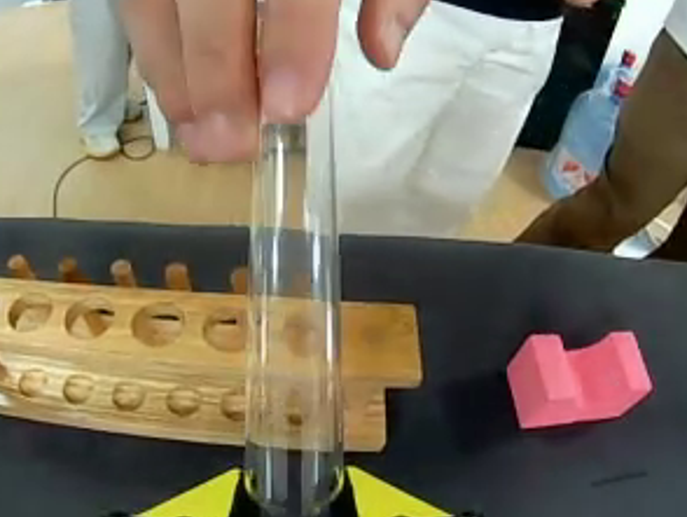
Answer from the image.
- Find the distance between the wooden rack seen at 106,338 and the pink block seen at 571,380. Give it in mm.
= 232
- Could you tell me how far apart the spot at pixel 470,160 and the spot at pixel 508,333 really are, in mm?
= 487
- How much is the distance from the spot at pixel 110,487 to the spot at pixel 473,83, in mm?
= 634
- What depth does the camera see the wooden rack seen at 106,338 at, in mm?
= 177
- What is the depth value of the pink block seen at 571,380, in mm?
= 246
